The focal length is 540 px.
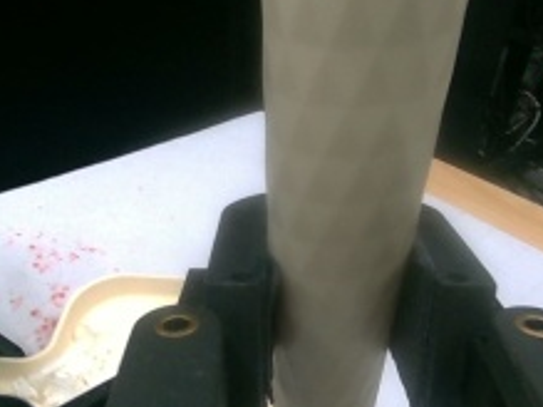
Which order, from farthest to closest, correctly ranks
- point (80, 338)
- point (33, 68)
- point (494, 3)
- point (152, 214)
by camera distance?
point (494, 3), point (33, 68), point (152, 214), point (80, 338)

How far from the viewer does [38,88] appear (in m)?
1.022

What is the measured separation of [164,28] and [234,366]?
3.854ft

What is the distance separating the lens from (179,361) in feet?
0.211

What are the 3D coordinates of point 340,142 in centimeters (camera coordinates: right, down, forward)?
(0.9, -0.8, 6.9)

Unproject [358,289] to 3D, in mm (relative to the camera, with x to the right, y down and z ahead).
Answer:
(13, 13, 82)

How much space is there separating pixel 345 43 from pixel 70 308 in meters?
0.313

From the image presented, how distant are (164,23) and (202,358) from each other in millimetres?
1183

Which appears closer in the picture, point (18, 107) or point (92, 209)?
point (92, 209)

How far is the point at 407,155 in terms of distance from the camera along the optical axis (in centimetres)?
7.1

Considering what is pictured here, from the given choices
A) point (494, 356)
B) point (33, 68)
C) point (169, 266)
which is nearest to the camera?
point (494, 356)

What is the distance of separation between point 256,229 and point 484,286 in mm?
38

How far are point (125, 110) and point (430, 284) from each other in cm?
116.1

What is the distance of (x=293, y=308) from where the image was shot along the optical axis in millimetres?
87

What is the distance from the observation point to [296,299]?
0.281ft

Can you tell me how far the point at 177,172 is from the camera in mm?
519

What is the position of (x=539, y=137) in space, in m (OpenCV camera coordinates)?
(0.945, -0.231, 1.884)

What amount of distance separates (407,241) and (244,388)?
3.3 centimetres

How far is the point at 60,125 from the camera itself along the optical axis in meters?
1.079

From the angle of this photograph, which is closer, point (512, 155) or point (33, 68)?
point (33, 68)

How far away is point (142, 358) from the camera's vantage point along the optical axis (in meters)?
0.064

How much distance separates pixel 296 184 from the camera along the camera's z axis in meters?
0.075

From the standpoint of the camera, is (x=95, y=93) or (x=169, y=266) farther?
(x=95, y=93)
